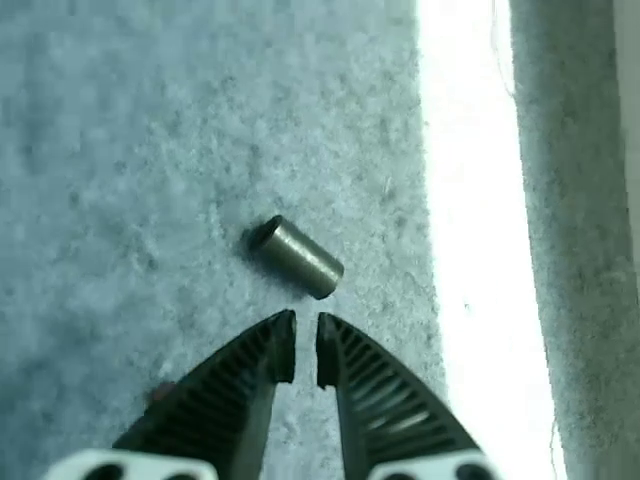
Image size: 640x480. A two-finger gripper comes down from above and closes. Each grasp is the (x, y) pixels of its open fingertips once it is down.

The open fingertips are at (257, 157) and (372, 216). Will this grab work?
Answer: No

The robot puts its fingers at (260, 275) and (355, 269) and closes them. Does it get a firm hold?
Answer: No

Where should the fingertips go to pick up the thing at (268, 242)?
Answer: [[267, 300], [318, 219]]

